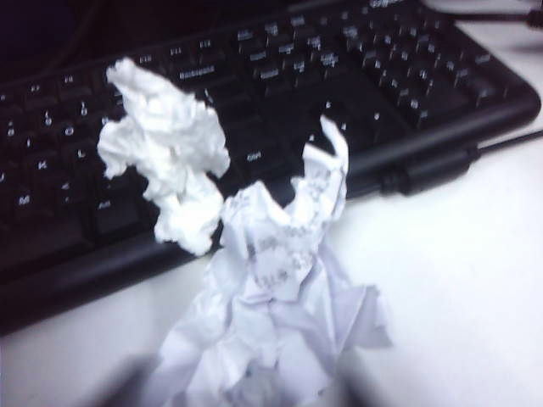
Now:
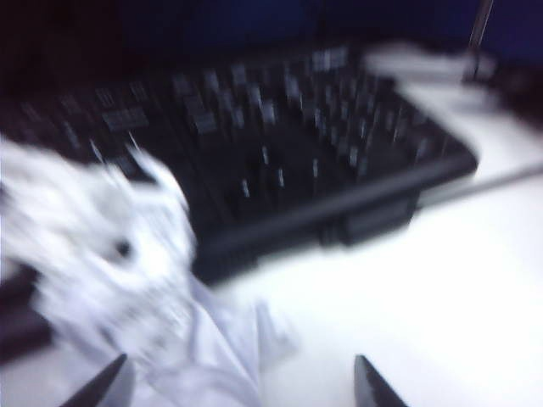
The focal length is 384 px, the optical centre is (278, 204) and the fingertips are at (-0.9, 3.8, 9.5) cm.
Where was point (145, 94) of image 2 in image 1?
[211, 47]
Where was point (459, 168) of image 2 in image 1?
[521, 111]
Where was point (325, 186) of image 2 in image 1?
[386, 133]
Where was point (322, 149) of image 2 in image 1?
[383, 94]
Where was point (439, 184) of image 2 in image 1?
[500, 129]
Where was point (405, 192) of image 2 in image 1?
[466, 137]
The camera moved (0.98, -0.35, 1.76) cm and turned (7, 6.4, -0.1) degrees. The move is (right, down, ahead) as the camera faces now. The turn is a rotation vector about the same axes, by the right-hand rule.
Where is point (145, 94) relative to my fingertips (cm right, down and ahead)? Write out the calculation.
Same point in image 1: (211, 47)
Lens distortion: small
With the camera's turn undone = (211, 47) rotated by (-7, -6.4, 0.1) degrees = (170, 96)
Disparity in x = 170 − 145 = 25 px
Pixels from centre = 170 − 278 = -108 px
Depth = (focal length × move right − pixels from centre × move ahead) / disparity = (384 × 0.98 − (-108) × 1.76) / 25 = (376.32 − (-190.08)) / 25 = 566.4 / 25 = 22.7 cm
Right of the camera = (x − centre x) × depth / focal length = (145 − 278) × 22.7 / 384 = -7.9 cm
Down from the camera = (y − centre y) × depth / focal length = (94 − 204) × 22.7 / 384 = -6.5 cm
Offset = (right, down, depth) − fingertips = (-7.9, -6.5, 22.7) − (-0.9, 3.8, 9.5) = (-7.0, -10.3, 13.2) cm
Would closing now pinch that exact spot? no
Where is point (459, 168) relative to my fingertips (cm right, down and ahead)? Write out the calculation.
Same point in image 1: (521, 111)
Lens distortion: small
With the camera's turn undone = (521, 111) rotated by (-7, -6.4, 0.1) degrees = (461, 164)
Disparity in y = 164 − 168 = -4 px, too small to triangulate
Depth ≈ 21.0 cm
Right of the camera = (x − centre x) × depth / focal length = (459 − 278) × 21.0 / 384 = 9.9 cm
Down from the camera = (y − centre y) × depth / focal length = (168 − 204) × 21.0 / 384 = -2.0 cm
Offset = (right, down, depth) − fingertips = (9.9, -2.0, 21.0) − (-0.9, 3.8, 9.5) = (10.8, -5.8, 11.5) cm
Would closing now pinch that exact spot? no
